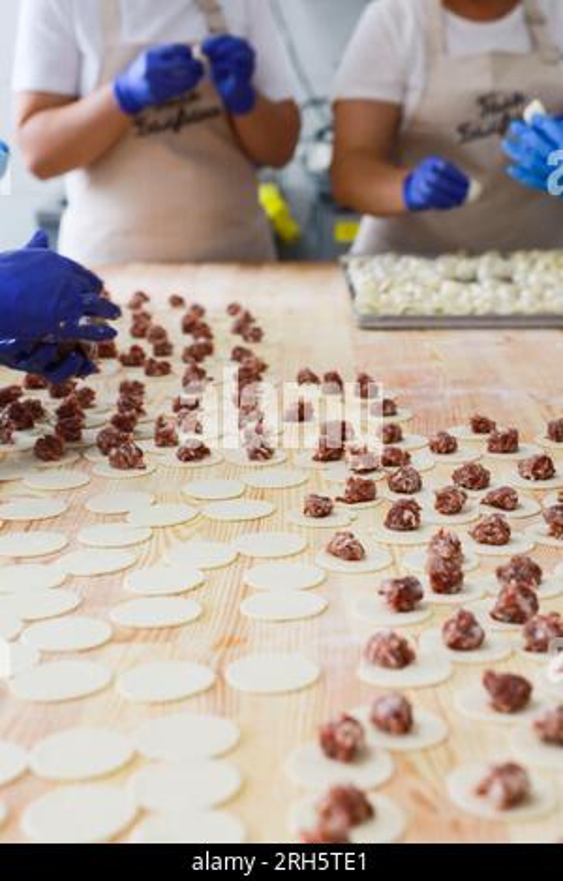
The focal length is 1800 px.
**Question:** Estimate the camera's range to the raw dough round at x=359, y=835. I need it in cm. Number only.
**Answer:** 98.4

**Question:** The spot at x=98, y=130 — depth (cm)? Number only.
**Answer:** 268.4

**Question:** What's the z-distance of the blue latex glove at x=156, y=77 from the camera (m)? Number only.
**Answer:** 2.590

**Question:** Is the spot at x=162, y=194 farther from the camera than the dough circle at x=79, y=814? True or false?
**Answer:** True.

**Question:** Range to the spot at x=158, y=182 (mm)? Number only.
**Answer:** 2856

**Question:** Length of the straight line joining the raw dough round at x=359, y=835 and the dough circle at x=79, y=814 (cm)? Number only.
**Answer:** 15.7

